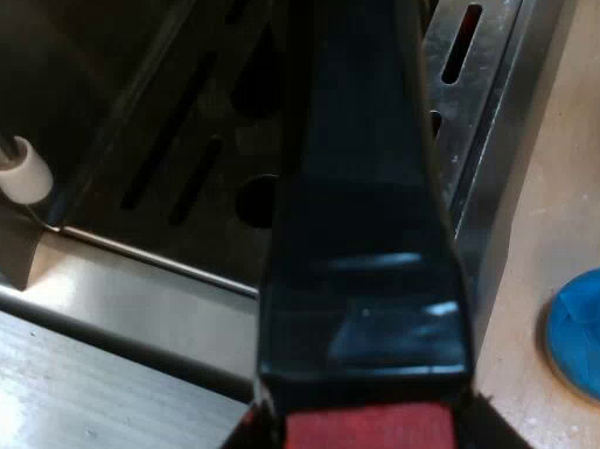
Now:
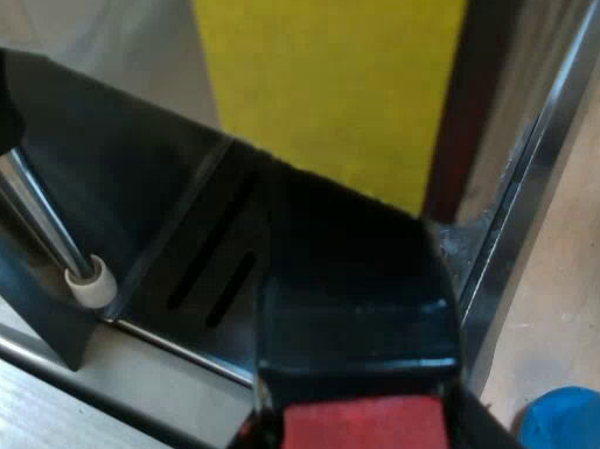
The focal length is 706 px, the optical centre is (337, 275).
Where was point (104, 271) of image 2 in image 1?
[31, 154]
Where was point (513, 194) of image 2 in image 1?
[514, 48]
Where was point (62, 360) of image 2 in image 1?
[1, 275]
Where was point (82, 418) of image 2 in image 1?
[32, 340]
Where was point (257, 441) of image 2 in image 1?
on the gripper
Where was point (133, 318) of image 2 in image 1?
[82, 223]
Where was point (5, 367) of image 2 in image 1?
out of view
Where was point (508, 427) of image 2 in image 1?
[533, 323]
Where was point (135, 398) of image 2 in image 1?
[93, 312]
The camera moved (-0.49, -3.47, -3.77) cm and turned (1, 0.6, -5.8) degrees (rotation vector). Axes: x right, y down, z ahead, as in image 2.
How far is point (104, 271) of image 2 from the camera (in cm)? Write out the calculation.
In image 1: (31, 154)
Lens distortion: small
With the camera's turn undone = (31, 154) rotated by (-1, -0.6, 5.8) degrees = (36, 135)
Parallax in y = 135 - 271 = -136 px
Pixels from centre = 135 - 275 = -140 px
Depth = (focal length * move down - pixels from centre * move ahead) / parallax = (706 * (-3.47) - (-140) * (-3.77)) / (-136) = (-2449.82 - 527.8) / (-136) = -2977.62 / (-136) = 21.9 cm
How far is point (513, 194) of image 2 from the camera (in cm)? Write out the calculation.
In image 1: (514, 48)
Lens distortion: small
With the camera's turn undone = (514, 48) rotated by (-1, -0.6, 5.8) degrees = (526, 81)
Parallax in y = 81 - 194 = -113 px
Pixels from centre = 81 - 275 = -194 px
Depth = (focal length * move down - pixels from centre * move ahead) / parallax = (706 * (-3.47) - (-194) * (-3.77)) / (-113) = (-2449.82 - 731.38) / (-113) = -3181.2 / (-113) = 28.2 cm
